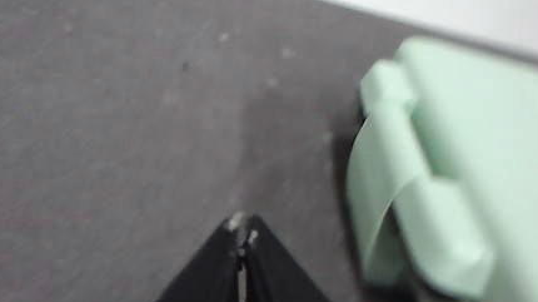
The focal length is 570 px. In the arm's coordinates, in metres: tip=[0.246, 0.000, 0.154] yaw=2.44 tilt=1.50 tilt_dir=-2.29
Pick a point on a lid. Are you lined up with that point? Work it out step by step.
Lid: at (521, 145)
Where the gripper would land, going straight down: below the picture
Gap right in the picture ≈ 0.156 m
Gap up in the picture ≈ 0.161 m
Picture right, in the arm's axes = (cos(yaw), sin(yaw)) = (cos(2.44), sin(2.44)) = (-0.764, 0.645)
Picture up, in the arm's axes = (-sin(yaw), cos(yaw)) = (-0.645, -0.764)
Move = gap right × picture right + gap up × picture up = 0.156 × (-0.764, 0.645) + 0.161 × (-0.645, -0.764) = (-0.223, -0.022) m
New position = tip + move = (0.246, 0.000) + (-0.223, -0.022) = (0.023, -0.022) m
Distance to move = √((-0.223)² + (-0.022)²) = 0.224 m
Lined up (within 0.02 m)? 0.224 ≥ 0.02, so no
